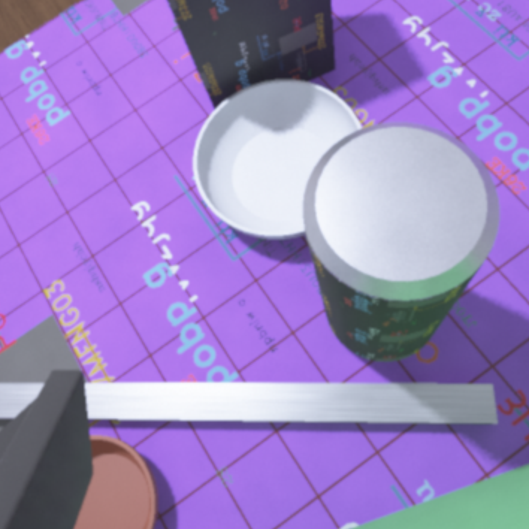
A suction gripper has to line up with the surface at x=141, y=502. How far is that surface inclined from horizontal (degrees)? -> 3
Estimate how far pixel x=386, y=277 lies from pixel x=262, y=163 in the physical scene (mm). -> 170
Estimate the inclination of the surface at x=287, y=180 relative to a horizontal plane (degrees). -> 0
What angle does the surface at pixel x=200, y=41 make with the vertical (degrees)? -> 0
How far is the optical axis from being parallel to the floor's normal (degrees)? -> 18
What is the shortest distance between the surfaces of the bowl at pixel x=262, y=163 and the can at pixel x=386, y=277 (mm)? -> 16
